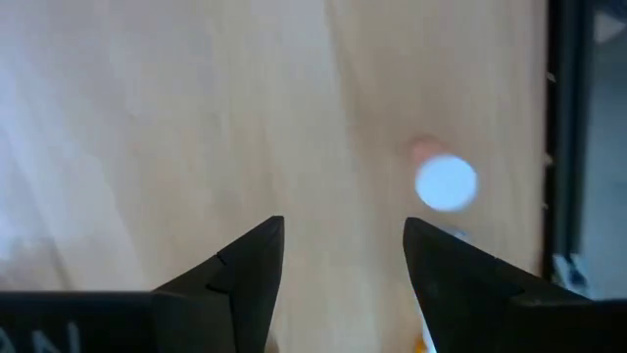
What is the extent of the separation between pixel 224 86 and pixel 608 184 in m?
0.292

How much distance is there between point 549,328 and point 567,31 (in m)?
0.242

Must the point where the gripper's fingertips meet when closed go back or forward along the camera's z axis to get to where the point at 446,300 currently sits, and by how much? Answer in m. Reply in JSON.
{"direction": "back", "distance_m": 0.032}

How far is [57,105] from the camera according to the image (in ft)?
0.964

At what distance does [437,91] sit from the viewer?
0.196 meters

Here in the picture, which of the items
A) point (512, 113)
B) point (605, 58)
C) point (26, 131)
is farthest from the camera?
point (26, 131)

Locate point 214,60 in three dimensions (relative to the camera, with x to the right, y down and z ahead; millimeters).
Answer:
(-69, -80, 212)

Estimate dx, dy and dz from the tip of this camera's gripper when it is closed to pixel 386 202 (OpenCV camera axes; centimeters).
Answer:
(3.9, -0.3, 11.2)

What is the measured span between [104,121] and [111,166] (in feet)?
0.142

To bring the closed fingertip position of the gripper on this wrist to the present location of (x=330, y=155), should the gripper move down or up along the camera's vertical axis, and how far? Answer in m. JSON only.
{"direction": "up", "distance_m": 0.035}

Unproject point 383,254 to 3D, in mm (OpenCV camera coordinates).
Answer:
(49, 55, 233)

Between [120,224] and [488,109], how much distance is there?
1.126ft

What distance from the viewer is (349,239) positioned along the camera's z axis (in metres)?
0.235

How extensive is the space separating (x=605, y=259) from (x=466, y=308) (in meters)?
0.273

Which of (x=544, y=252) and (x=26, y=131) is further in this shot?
(x=26, y=131)

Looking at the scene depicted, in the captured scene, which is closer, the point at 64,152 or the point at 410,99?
the point at 410,99

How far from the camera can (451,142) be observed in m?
0.203

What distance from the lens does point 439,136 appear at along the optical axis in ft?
0.667

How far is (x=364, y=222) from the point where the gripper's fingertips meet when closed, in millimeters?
122

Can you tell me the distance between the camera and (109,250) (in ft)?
1.098

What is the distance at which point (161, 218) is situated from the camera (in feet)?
1.022

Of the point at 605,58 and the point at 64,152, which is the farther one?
the point at 64,152

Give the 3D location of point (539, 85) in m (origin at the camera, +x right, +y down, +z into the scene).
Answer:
(0.161, -0.068, 0.227)

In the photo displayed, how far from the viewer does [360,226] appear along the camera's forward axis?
230 millimetres

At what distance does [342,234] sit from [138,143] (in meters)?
0.206

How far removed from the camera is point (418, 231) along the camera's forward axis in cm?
9.2

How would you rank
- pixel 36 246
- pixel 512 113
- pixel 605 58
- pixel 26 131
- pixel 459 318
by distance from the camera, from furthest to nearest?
1. pixel 36 246
2. pixel 26 131
3. pixel 605 58
4. pixel 512 113
5. pixel 459 318
